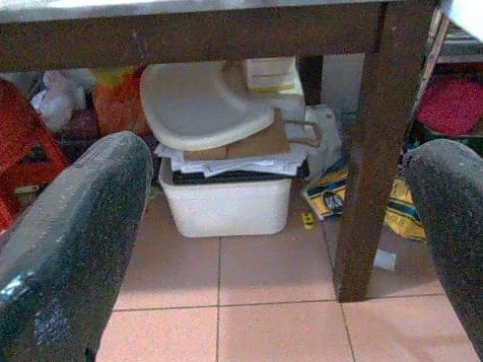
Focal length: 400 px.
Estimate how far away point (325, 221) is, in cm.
106.3
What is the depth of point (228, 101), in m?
1.02
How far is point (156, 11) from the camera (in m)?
0.44
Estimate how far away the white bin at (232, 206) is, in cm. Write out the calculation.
Actual span ≈ 30.3 cm
Endpoints: (166, 196), (287, 215)
Apparent span = √((287 − 166)² + (215 − 196)²) = 122 px
Depth = focal length × actual span ÷ apparent span = 400 × 30.3 ÷ 122 = 99.3 cm
